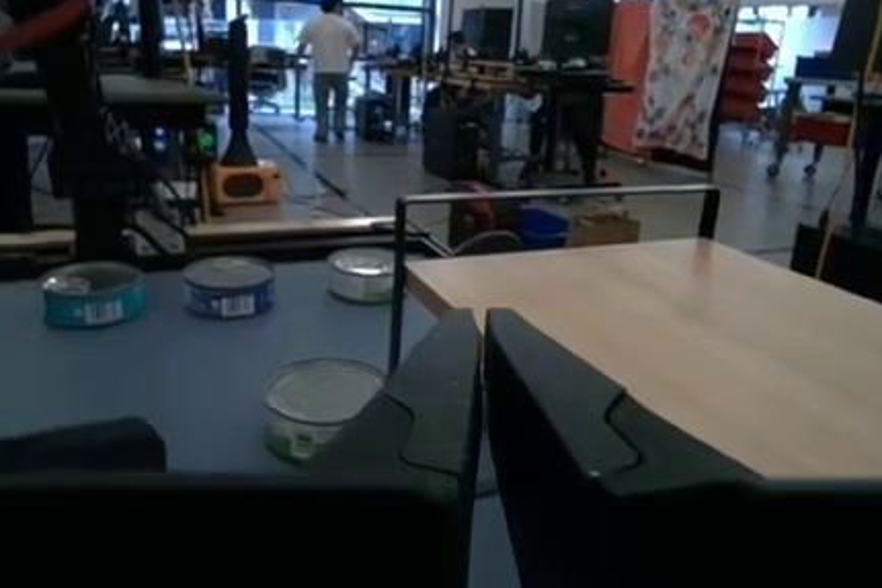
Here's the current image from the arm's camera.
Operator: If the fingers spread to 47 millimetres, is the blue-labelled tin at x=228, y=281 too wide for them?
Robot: Yes.
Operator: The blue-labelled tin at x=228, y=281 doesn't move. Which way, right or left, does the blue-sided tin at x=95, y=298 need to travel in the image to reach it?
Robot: Right.
